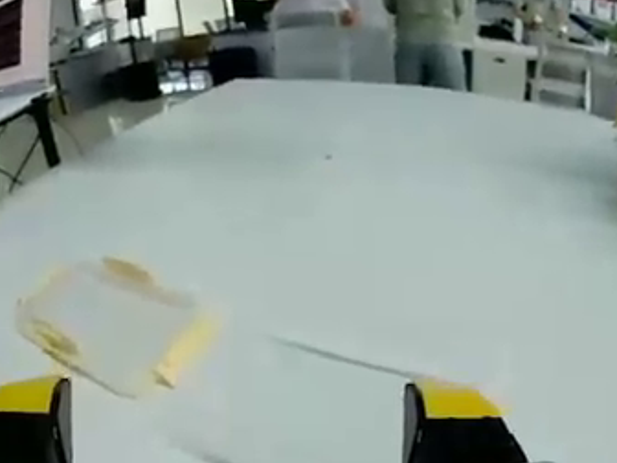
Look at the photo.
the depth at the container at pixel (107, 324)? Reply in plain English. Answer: The depth is 29.9 cm.
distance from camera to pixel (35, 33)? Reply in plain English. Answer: That's 55.8 cm.
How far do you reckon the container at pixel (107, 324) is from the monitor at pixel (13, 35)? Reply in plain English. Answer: Close to 72.1 cm.
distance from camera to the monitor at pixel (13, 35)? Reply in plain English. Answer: It's roughly 57.1 cm from the lens.
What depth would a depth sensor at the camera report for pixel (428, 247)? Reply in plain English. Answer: I'd estimate 39.7 cm.
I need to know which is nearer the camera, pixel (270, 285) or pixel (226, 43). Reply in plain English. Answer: That's pixel (270, 285).
